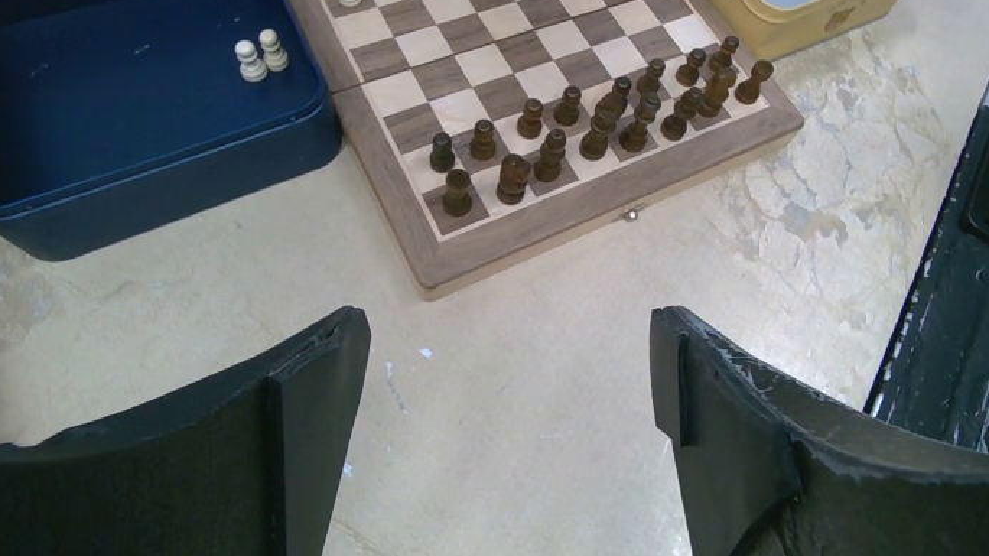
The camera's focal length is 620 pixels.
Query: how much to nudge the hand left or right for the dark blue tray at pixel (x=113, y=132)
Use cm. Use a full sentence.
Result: To line the gripper up with the dark blue tray at pixel (x=113, y=132), it needs to move 26.3 cm to the left.
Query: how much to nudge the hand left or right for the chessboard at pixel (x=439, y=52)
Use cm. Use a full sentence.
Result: To line the gripper up with the chessboard at pixel (x=439, y=52), it needs to move 6.5 cm to the left.
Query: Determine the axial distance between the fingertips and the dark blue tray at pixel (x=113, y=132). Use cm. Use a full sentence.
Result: Moving straight along its axis, the tool tip reaches the level of the dark blue tray at pixel (x=113, y=132) after 21.5 cm.
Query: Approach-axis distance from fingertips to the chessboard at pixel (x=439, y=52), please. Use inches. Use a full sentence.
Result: Depth-wise, along the approach, the chessboard at pixel (x=439, y=52) lies in front of the fingers by 11.0 in.
